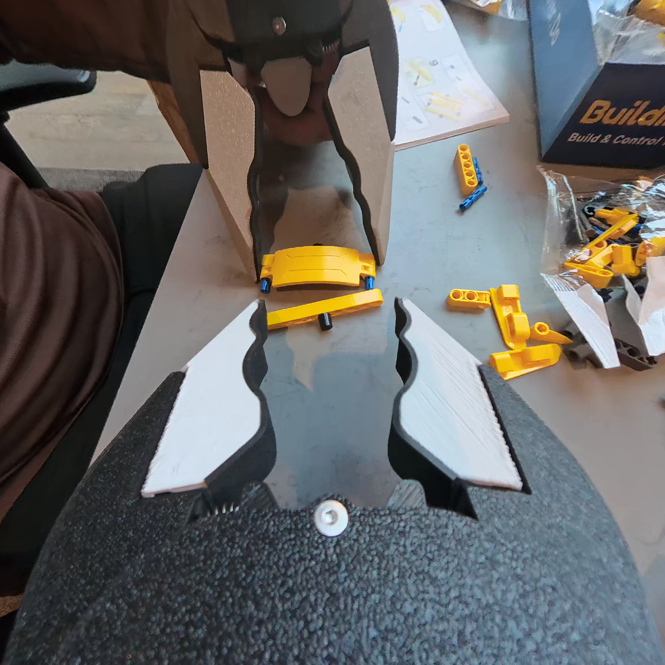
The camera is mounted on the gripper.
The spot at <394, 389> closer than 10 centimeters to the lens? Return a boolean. false
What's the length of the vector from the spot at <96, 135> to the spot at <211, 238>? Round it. 166 centimeters
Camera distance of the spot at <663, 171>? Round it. 17 centimeters
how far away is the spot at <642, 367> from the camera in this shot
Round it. 15 centimeters
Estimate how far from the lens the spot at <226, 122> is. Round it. 14 centimeters
